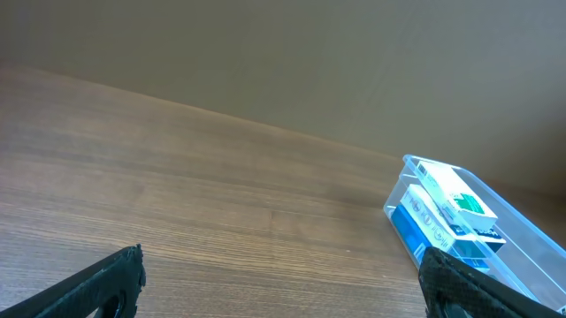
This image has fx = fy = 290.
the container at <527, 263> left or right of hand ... Right
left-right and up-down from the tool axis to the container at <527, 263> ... Right by 30.3 cm, down by 19.9 cm
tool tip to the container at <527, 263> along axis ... 19.0 cm
